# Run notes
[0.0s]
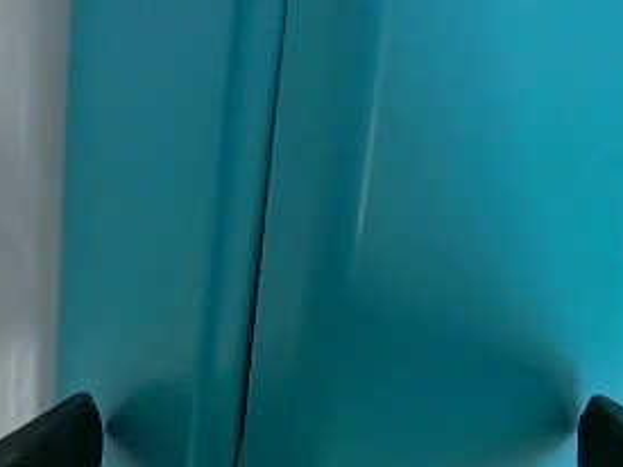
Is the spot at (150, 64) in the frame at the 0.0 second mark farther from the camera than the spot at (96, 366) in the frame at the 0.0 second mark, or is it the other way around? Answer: the spot at (96, 366) in the frame at the 0.0 second mark
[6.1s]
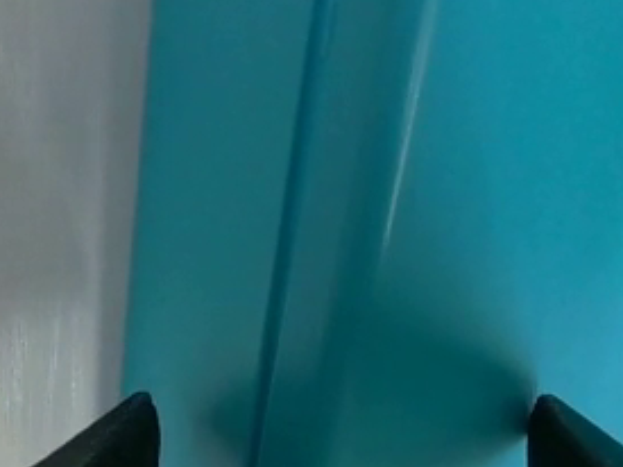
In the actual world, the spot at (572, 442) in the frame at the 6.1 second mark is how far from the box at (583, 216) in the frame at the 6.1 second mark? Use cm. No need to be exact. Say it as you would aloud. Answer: four centimetres
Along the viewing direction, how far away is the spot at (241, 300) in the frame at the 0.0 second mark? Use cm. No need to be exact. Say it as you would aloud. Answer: eleven centimetres
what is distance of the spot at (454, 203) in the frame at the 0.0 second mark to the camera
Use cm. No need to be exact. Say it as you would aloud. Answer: eleven centimetres
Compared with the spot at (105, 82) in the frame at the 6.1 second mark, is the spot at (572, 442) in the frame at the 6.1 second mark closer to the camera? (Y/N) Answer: Y
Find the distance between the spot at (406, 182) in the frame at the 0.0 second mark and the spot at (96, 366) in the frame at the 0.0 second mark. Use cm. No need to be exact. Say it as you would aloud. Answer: seven centimetres
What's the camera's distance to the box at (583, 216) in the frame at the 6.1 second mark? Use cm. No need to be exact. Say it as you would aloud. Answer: thirteen centimetres
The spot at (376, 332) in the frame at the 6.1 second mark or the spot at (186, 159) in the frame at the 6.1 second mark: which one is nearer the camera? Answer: the spot at (376, 332) in the frame at the 6.1 second mark
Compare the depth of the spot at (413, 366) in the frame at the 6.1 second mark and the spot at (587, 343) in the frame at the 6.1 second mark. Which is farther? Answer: the spot at (587, 343) in the frame at the 6.1 second mark
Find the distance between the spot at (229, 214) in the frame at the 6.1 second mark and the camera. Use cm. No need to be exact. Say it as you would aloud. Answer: thirteen centimetres
